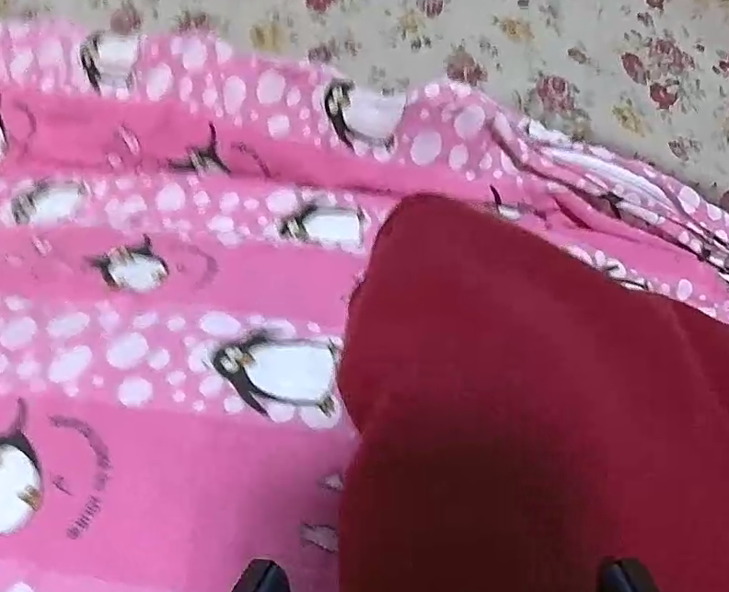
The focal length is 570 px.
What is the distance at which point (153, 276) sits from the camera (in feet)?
0.893

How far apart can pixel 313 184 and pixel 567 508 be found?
0.944ft

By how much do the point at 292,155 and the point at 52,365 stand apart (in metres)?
0.203

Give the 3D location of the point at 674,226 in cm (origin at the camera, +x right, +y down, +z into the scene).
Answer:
(21.2, -5.8, 35.5)

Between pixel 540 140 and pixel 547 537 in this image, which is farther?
pixel 540 140

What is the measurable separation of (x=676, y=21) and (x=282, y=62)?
0.312 meters

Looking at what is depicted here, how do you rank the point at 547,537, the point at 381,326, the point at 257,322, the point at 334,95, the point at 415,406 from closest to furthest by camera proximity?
1. the point at 547,537
2. the point at 415,406
3. the point at 381,326
4. the point at 257,322
5. the point at 334,95

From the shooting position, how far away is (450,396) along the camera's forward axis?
0.131 meters

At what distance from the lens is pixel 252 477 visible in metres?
0.175

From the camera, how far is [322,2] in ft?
1.217

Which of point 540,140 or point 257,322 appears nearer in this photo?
point 257,322

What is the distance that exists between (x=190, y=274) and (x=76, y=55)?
0.728 ft

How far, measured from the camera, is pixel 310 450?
0.188 meters

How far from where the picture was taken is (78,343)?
0.733ft

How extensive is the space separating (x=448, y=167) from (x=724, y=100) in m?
0.244

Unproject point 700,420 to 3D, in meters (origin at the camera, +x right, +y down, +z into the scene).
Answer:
(0.100, 0.034, 0.145)

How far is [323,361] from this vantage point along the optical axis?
0.231m

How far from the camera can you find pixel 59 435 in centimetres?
17.9

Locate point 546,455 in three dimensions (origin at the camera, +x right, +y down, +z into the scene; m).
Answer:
(0.042, 0.036, 0.122)

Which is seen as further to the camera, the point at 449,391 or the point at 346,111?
the point at 346,111

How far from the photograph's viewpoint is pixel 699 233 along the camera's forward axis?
355 mm

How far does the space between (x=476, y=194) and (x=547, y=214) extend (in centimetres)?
5.3

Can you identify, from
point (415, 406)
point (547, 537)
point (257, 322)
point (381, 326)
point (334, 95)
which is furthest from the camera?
point (334, 95)
